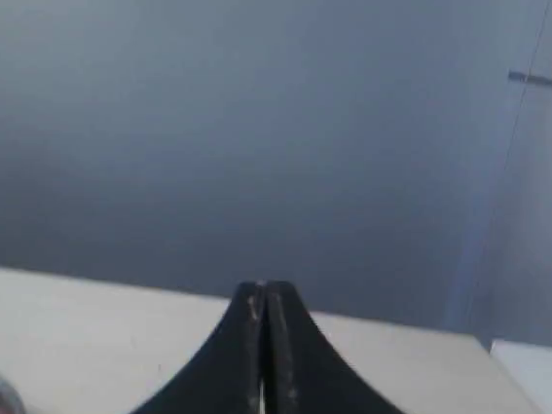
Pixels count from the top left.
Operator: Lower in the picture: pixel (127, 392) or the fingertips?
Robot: Pixel (127, 392).
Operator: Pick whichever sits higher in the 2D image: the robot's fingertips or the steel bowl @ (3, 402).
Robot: The robot's fingertips.
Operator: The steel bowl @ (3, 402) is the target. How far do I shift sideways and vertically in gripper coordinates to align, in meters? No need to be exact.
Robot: 0.22 m to the left, 0.23 m down.
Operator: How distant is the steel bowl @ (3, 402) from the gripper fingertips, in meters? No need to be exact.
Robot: 0.38 m.
